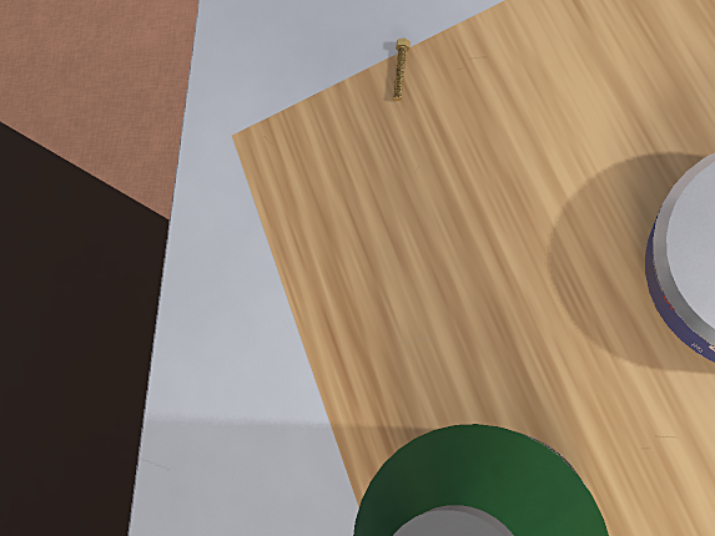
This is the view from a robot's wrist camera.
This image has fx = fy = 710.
Q1. Depth check: which is nearer the camera, the bottle at <487, 485> or the spot at pixel <699, 534>?
A1. bottle at <487, 485>

Q2. Straight-line distance, the bolt at <401, 62> to the bottle at <487, 485> in centimetres? Round it.
A2. 23

Q3. Are the camera and the spot at pixel <202, 19> separated by more than 60cm?
A3. nope

Q4. How far is the spot at pixel <202, 19> located from the spot at pixel <699, 534> in centimetres? Round it.
A4. 34

Q5. is the spot at pixel <15, 296> closer than 100cm to the camera
A5. yep

Q6. Give me the depth of the bolt at <401, 62>. Use centimetres. Round it.
A6. 34

Q7. Please tell me the depth of the spot at pixel <357, 97> as seen from the camera. Use centimetres. Round it.
A7. 35

